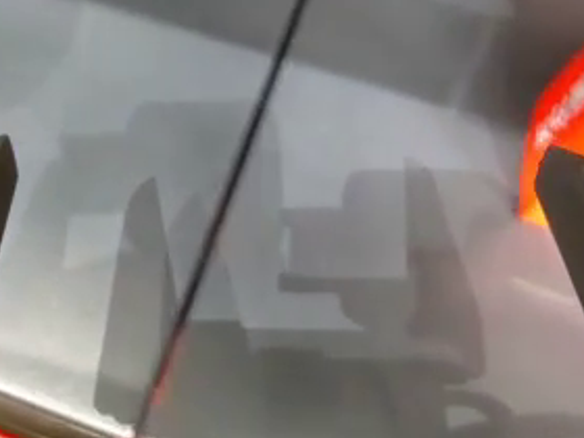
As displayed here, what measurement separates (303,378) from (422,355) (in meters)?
0.034

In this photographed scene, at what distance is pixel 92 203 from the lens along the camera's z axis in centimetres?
20.5

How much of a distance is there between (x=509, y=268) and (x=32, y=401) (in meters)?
0.142

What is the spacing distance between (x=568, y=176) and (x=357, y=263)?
0.094m

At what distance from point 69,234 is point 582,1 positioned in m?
0.193

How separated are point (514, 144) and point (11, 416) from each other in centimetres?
17.2

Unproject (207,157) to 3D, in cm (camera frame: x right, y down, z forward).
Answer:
(-2.7, -2.0, 21.4)

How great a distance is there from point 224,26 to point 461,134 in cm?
8.8

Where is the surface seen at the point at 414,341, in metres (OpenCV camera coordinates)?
(0.034, 0.034, 0.199)

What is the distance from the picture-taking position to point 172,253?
0.201m

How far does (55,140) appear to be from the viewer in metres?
0.212

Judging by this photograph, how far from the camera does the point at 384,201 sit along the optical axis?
21.3 cm

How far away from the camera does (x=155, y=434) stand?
185 mm

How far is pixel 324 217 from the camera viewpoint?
0.210m

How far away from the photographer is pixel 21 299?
0.193 m

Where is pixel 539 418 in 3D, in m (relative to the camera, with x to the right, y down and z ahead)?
(0.067, 0.054, 0.195)

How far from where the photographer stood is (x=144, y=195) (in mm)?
207

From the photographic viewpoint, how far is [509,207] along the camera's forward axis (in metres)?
0.216
